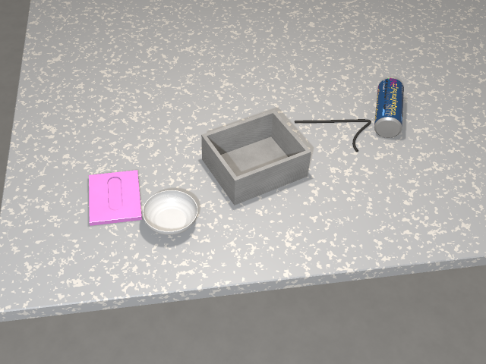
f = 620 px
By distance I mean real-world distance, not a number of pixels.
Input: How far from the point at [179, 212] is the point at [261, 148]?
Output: 22.2 cm
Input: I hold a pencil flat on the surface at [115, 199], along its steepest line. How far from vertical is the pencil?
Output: 90 deg
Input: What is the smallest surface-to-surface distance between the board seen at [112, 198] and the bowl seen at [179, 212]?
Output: 1.2 cm
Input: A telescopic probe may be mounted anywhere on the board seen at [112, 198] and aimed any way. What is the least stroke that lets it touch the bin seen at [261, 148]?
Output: 12.2 cm
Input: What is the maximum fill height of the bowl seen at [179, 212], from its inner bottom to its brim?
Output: 2.6 cm
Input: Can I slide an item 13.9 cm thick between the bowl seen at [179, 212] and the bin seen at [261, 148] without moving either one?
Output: no
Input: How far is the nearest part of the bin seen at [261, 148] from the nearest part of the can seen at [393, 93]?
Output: 17.5 cm
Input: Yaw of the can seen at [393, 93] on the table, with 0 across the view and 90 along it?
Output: 78 deg
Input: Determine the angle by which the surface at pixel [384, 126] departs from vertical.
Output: 0 deg
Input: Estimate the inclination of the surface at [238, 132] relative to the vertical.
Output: 0 deg
